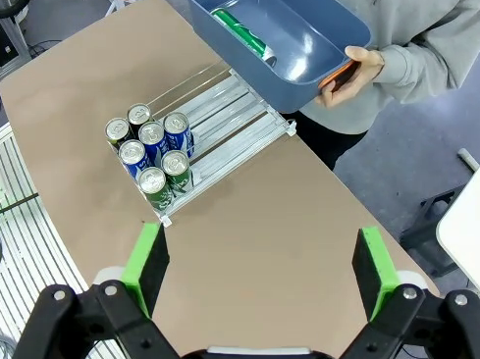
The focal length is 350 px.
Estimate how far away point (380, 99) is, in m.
0.801
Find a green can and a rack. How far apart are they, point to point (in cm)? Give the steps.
Green can: pixel (153, 185), depth ≈ 62.1 cm
Rack: pixel (234, 124), depth ≈ 84.9 cm
Offset in the image plane ≈ 17.9 cm
Depth offset = 84.9 − 62.1 = 22.8 cm
Straight-line distance = √(offset in the image plane² + depth offset²) = √(17.9² + 22.8²) = 29.0 cm
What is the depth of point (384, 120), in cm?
198.5
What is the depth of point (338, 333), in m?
0.638
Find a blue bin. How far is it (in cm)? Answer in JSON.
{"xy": [285, 9], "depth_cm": 65.4}
